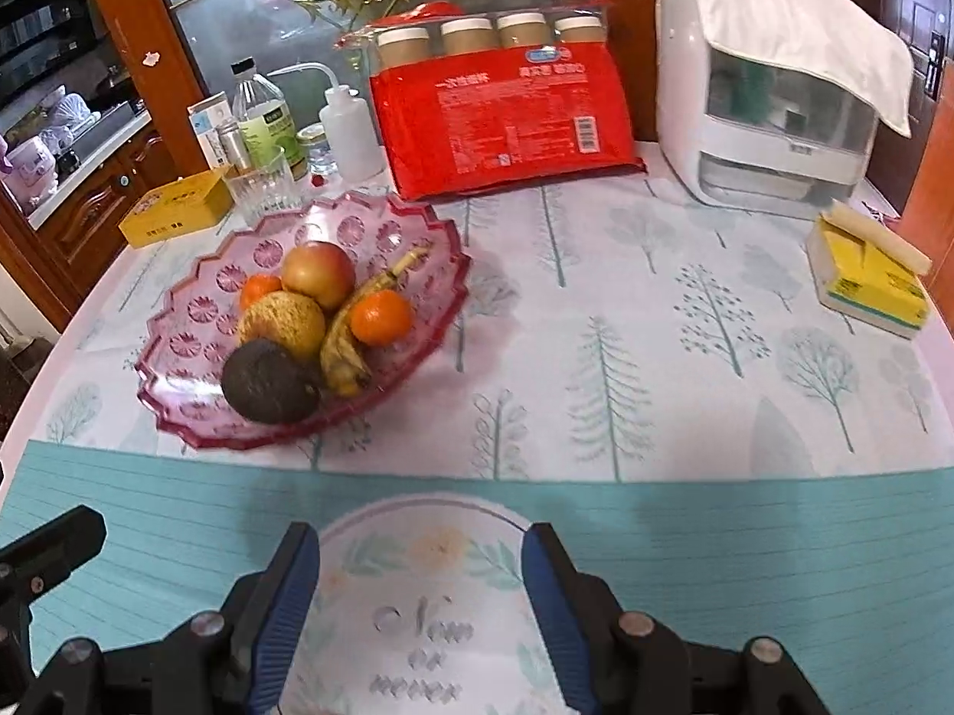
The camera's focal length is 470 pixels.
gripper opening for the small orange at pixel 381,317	44mm
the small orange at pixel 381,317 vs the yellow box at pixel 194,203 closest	the small orange
